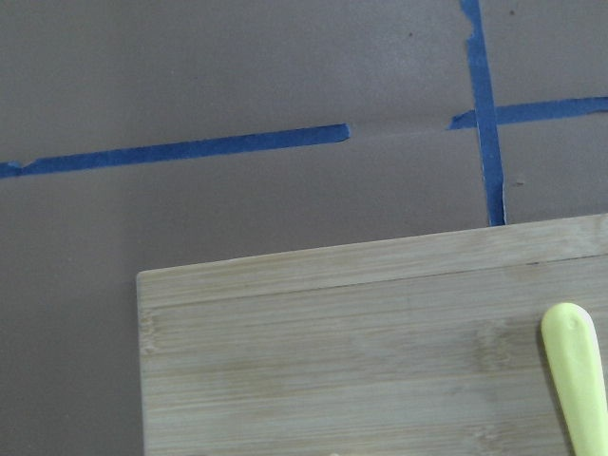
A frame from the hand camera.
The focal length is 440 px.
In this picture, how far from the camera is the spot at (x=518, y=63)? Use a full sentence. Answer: The estimated depth of the spot at (x=518, y=63) from the camera is 23.6 centimeters.
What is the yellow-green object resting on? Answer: It appears to be resting on a light wooden board.
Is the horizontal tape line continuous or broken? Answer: It is broken, with a gap in it.
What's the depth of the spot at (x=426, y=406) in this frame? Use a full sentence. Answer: Relative to the camera, the spot at (x=426, y=406) sits at a depth of 20.1 centimeters.
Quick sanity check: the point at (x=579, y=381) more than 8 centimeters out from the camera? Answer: Yes.
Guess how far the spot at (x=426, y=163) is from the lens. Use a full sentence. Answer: The camera sees the spot at (x=426, y=163) at a depth of 23.4 centimeters.
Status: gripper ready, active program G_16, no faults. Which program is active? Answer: The active program is G_16.
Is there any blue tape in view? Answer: Yes, there is.
